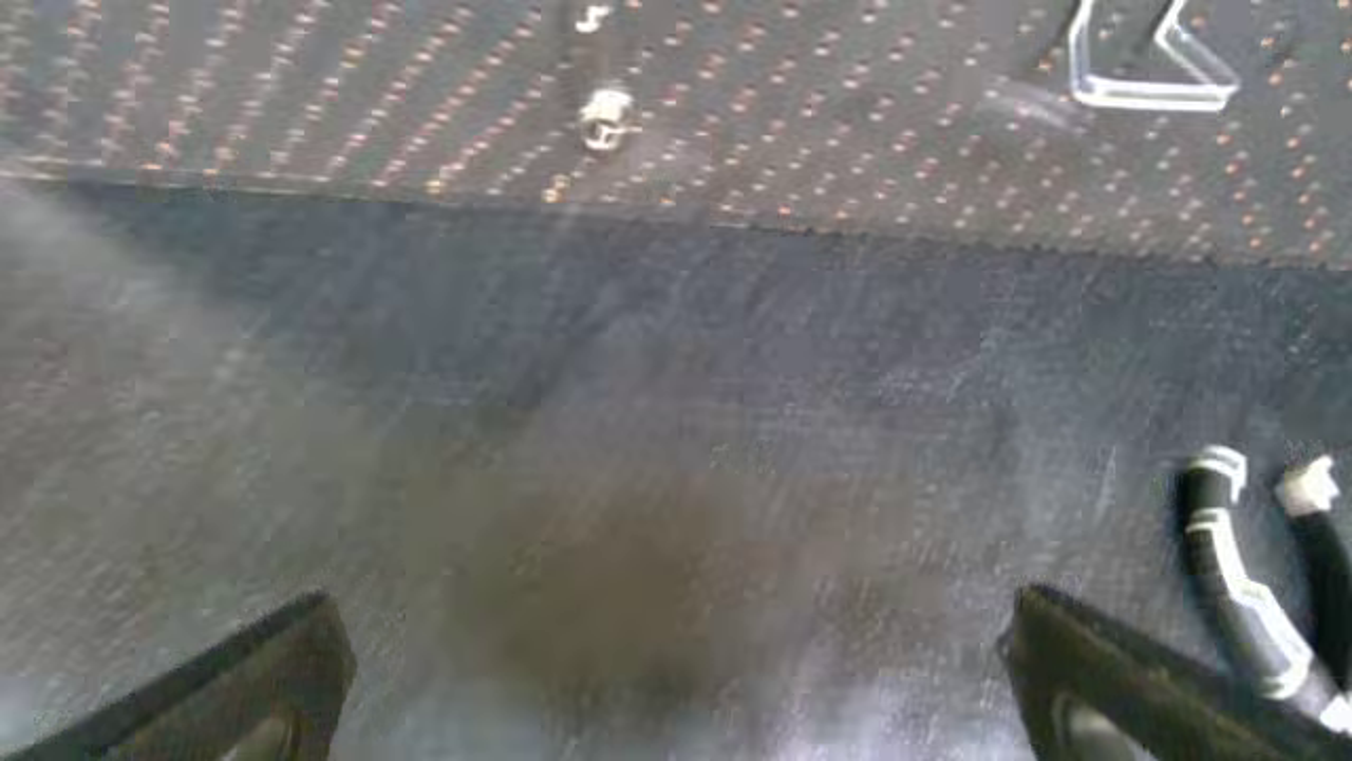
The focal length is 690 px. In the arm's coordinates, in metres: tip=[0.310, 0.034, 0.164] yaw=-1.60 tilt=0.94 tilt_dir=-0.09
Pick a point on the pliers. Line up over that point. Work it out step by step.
Pliers: at (1298, 673)
Going straight down, the gripper lands at: (647, 687)
Error right in the picture ~ 0.221 m
Error up in the picture ~ 0.013 m
Picture right, in the arm's axes = (cos(yaw), sin(yaw)) = (cos(-1.60), sin(-1.60)) = (-0.029, -1.000)
Picture up, in the arm's axes = (-sin(yaw), cos(yaw)) = (1.000, -0.029)
Move = error right * picture right + error up * picture up = 0.221 * (-0.029, -1.000) + 0.013 * (1.000, -0.029) = (0.007, -0.221) m
New position = tip + move = (0.310, 0.034) + (0.007, -0.221) = (0.317, -0.187) m
Distance to move = sqrt(0.007**2 + (-0.221)**2) = 0.221 m
Lined up to begin with (within 0.02 m)? 0.221 >= 0.02, so no
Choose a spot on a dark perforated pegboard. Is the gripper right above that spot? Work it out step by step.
Dark perforated pegboard: at (848, 115)
Going straight down, the gripper lands at: (647, 687)
Error right in the picture ~ 0.065 m
Error up in the picture ~ 0.200 m
Picture right, in the arm's axes = (cos(yaw), sin(yaw)) = (cos(-1.60), sin(-1.60)) = (-0.029, -1.000)
Picture up, in the arm's axes = (-sin(yaw), cos(yaw)) = (1.000, -0.029)
Move = error right * picture right + error up * picture up = 0.065 * (-0.029, -1.000) + 0.200 * (1.000, -0.029) = (0.198, -0.071) m
New position = tip + move = (0.310, 0.034) + (0.198, -0.071) = (0.508, -0.037) m
Distance to move = sqrt(0.198**2 + (-0.071)**2) = 0.210 m
Lined up (within 0.02 m)? 0.210 >= 0.02, so no
